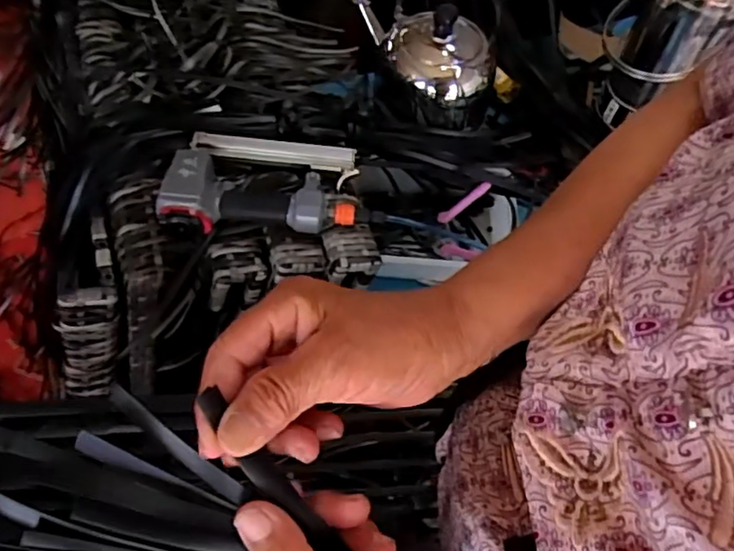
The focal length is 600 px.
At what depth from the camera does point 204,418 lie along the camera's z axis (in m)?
0.246

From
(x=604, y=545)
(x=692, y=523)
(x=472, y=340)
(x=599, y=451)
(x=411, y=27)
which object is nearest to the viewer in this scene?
(x=692, y=523)

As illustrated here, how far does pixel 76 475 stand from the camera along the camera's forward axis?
0.247 metres

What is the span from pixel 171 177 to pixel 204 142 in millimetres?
86

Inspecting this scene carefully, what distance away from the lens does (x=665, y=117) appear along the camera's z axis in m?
0.329

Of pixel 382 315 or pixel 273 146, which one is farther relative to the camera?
pixel 273 146

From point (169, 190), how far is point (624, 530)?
62.8cm

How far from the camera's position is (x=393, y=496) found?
22.32 inches

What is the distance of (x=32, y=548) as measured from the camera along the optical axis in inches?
9.13

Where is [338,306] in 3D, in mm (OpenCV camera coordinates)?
(-13, 14, 269)

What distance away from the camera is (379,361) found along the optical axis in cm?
25.9

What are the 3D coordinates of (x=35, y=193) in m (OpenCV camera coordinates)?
(-0.917, -0.226, 1.648)

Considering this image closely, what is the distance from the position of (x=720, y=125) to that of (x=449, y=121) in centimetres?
83.1

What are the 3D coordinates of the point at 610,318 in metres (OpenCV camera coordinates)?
(0.110, 0.019, 0.270)

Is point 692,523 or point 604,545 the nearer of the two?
point 692,523

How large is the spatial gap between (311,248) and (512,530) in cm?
48.9

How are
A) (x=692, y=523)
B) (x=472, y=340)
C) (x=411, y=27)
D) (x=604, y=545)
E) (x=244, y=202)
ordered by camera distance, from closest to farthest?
1. (x=692, y=523)
2. (x=604, y=545)
3. (x=472, y=340)
4. (x=244, y=202)
5. (x=411, y=27)

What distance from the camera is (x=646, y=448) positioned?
209mm

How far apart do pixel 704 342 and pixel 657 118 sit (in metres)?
0.189

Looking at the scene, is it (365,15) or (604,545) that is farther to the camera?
(365,15)

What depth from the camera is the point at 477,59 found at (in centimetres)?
97.4

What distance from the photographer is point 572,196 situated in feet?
1.087

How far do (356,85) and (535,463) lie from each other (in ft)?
3.483
